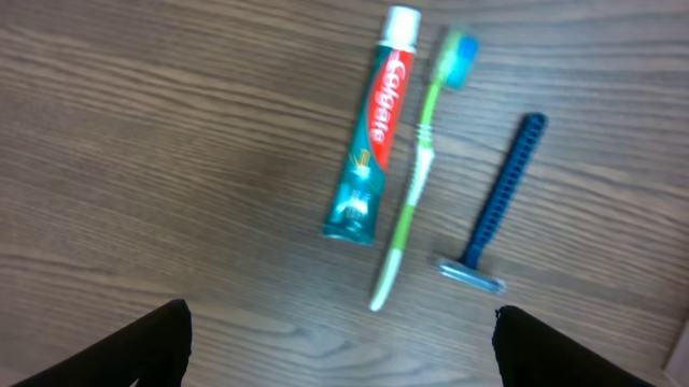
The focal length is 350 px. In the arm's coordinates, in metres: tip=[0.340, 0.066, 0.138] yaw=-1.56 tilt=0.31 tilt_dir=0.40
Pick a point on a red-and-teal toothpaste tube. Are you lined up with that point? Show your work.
Red-and-teal toothpaste tube: pixel (352, 215)
Going straight down, the gripper lands at: (368, 212)
Gap right in the image ≈ -0.011 m
Gap up in the image ≈ -0.002 m
Image right, in the arm's axes = (cos(yaw), sin(yaw)) = (cos(-1.56), sin(-1.56)) = (0.011, -1.000)
Image up, in the arm's axes = (-sin(yaw), cos(yaw)) = (1.000, 0.011)
Move = gap right · image right + gap up · image up = -0.011 · (0.011, -1.000) + (-0.002) · (1.000, 0.011) = (-0.002, 0.011) m
Target = tip + move = (0.340, 0.066) + (-0.002, 0.011) = (0.338, 0.077) m
Length of the move = √((-0.002)² + 0.011²) = 0.011 m
Lined up (within 0.02 m)? 0.011 < 0.02, so yes
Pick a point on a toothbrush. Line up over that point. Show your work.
Toothbrush: pixel (460, 47)
Going straight down, the gripper lands at: (368, 212)
Gap right in the image ≈ 0.050 m
Gap up in the image ≈ 0.098 m
Image right, in the arm's axes = (cos(yaw), sin(yaw)) = (cos(-1.56), sin(-1.56)) = (0.011, -1.000)
Image up, in the arm's axes = (-sin(yaw), cos(yaw)) = (1.000, 0.011)
Move = gap right · image right + gap up · image up = 0.050 · (0.011, -1.000) + 0.098 · (1.000, 0.011) = (0.099, -0.049) m
Target = tip + move = (0.340, 0.066) + (0.099, -0.049) = (0.439, 0.017) m
Length of the move = √(0.099² + (-0.049)²) = 0.110 m
Lined up to begin with (within 0.02 m)? 0.110 ≥ 0.02, so no
